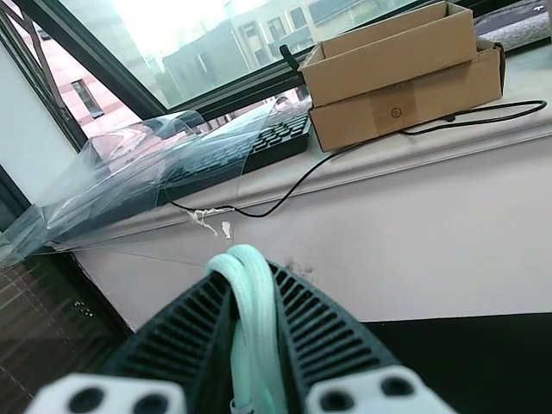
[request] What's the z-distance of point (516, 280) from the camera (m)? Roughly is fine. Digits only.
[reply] 0.44
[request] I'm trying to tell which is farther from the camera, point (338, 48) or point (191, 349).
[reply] point (338, 48)
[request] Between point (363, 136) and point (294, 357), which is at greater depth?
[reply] point (363, 136)
